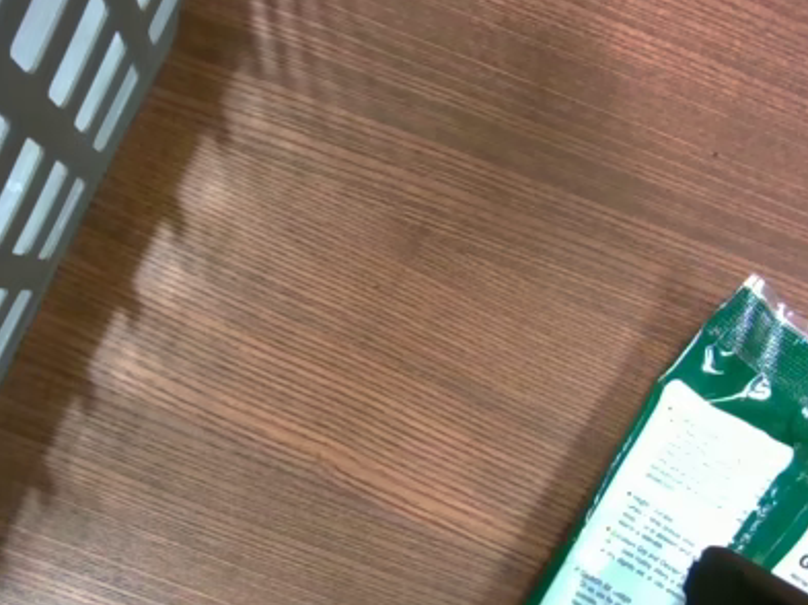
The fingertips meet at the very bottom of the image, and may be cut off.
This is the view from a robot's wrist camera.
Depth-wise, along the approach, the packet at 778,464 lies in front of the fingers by 13cm.
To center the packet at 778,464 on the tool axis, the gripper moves 16cm to the right and 7cm down.
